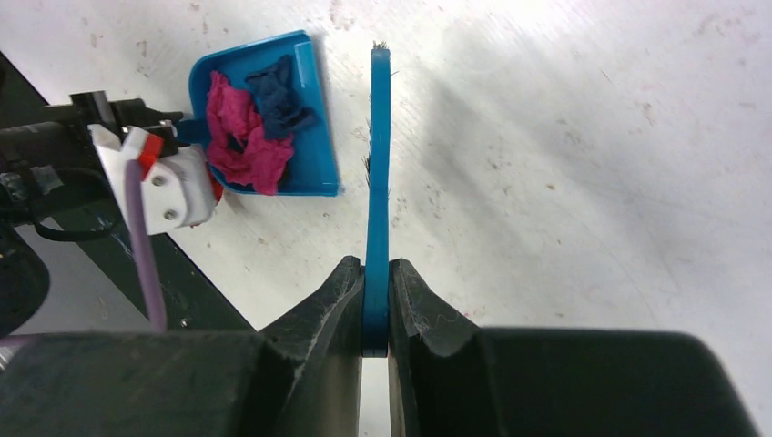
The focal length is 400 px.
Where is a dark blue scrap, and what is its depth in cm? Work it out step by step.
Location: (288, 117)
Endpoints: (266, 68), (292, 131)
Span in the image = √((292 − 266)² + (131 − 68)²) = 68 px
Actual span ≈ 5.2 cm
Depth = focal length × actual span ÷ span in the image = 400 × 5.2 ÷ 68 = 30.6 cm
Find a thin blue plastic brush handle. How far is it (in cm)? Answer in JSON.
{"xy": [376, 263], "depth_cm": 12.9}
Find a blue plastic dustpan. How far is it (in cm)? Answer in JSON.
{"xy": [312, 181], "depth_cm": 34.3}
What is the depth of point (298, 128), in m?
0.319
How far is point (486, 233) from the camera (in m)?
0.309
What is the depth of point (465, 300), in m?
0.338
